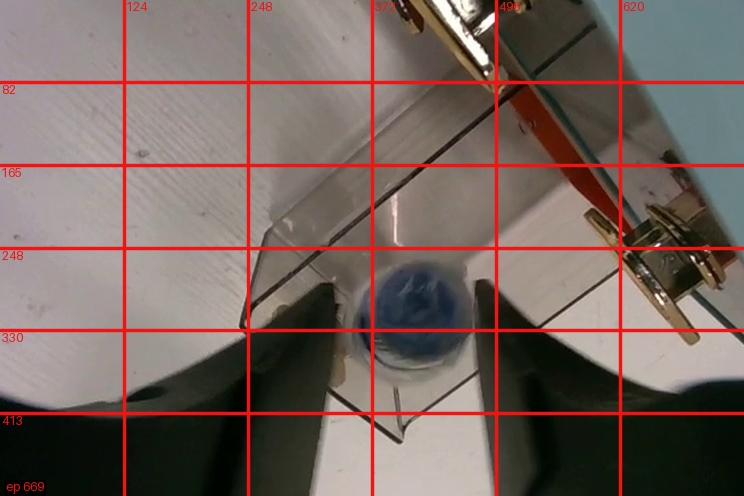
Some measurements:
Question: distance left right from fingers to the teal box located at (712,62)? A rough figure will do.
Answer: right by 43 mm

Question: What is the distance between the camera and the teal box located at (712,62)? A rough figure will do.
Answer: 68 mm

